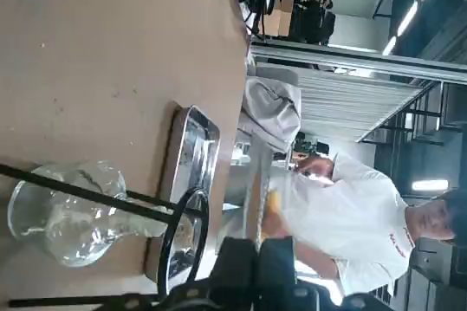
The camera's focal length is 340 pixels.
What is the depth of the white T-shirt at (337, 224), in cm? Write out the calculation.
Real size: about 46.2 cm
Endpoints: (298, 240), (401, 199)
Size in the image = sqrt((401 - 298)^2 + (240 - 199)^2) = 111 px
Distance = focal length * real size / size in the image = 340 * 46.2 / 111 = 141.5 cm
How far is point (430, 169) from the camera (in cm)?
556.8
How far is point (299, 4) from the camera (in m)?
5.322
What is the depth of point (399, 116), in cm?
640.7
